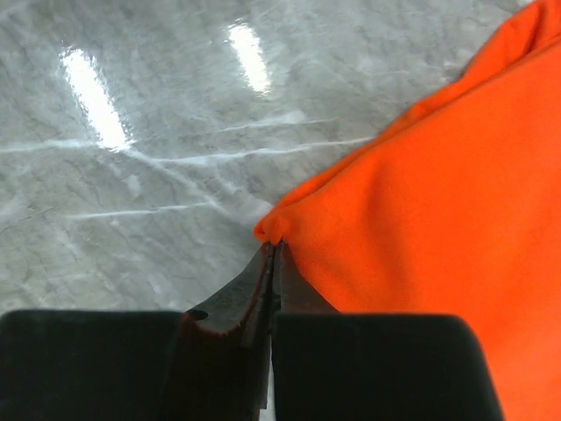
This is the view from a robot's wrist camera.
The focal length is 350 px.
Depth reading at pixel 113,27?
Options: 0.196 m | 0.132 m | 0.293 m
0.132 m
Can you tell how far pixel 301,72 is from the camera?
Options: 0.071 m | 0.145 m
0.145 m
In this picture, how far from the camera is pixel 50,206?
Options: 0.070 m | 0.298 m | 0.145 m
0.145 m
